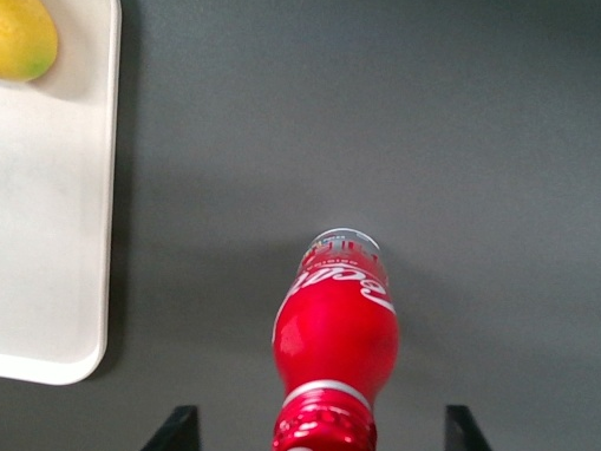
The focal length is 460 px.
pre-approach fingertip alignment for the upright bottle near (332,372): Right by 6 millimeters, up by 22 millimeters.
